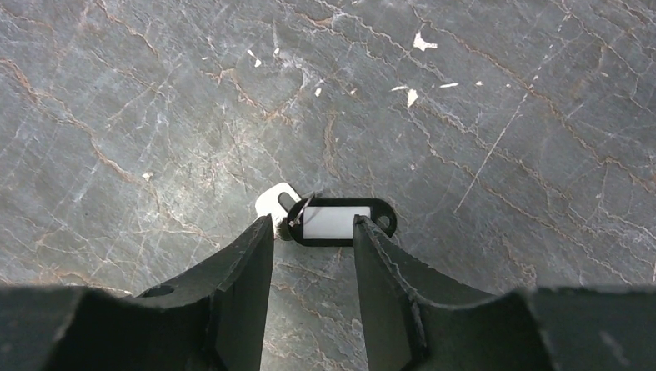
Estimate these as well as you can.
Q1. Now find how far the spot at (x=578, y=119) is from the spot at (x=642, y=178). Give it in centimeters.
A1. 3.7 centimeters.

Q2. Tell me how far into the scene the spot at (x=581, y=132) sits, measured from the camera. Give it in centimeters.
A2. 16.0 centimeters.

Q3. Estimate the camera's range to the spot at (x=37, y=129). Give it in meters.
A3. 0.170 meters.

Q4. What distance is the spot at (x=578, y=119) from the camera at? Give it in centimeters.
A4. 16.0 centimeters.

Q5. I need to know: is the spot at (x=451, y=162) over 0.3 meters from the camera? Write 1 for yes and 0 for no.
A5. 0

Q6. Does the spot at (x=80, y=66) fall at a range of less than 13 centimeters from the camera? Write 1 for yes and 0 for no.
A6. 0

